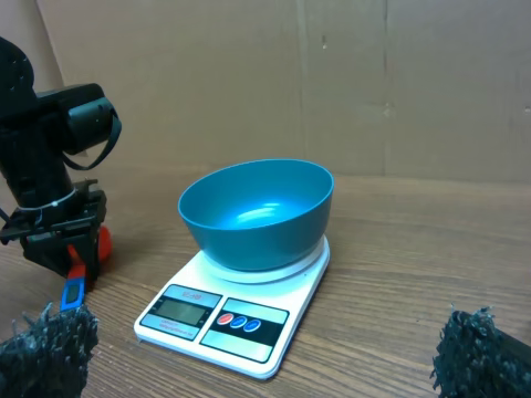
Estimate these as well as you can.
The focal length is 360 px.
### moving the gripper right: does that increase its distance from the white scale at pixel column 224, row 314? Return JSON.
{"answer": true}

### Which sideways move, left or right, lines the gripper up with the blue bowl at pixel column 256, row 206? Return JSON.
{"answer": "left"}

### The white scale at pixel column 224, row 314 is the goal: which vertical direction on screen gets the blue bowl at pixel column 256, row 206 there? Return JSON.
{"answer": "down"}

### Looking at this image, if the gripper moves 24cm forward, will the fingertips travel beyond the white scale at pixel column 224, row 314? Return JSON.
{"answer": true}

